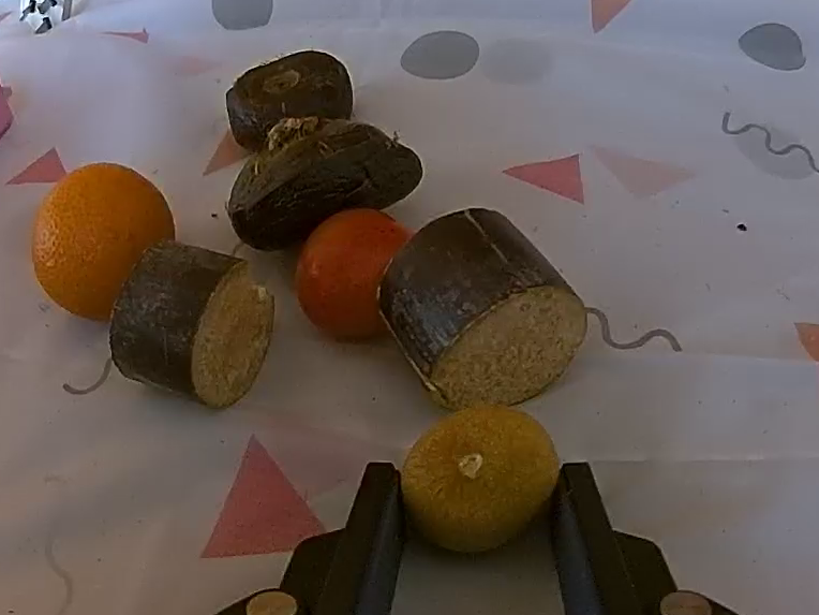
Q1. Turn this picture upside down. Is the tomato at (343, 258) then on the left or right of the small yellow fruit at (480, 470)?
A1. right

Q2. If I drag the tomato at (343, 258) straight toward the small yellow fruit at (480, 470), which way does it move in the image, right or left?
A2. right

